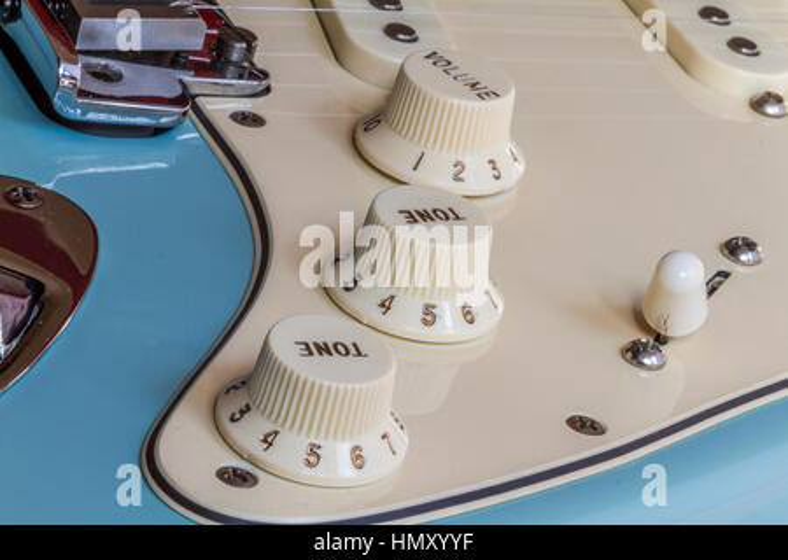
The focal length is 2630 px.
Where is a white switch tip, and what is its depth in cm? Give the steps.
Pixel: (676, 294)
Edge pixels: (671, 336), (683, 251)
Size in pixels = sqrt((683 - 671)^2 + (336 - 251)^2) = 86 px
Physical size ≈ 1.2 cm
Distance = focal length * physical size / size in pixels = 2630 * 1.2 / 86 = 36.7 cm
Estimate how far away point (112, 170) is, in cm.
39.6
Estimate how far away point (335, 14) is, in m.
0.444
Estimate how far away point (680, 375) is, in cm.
37.9
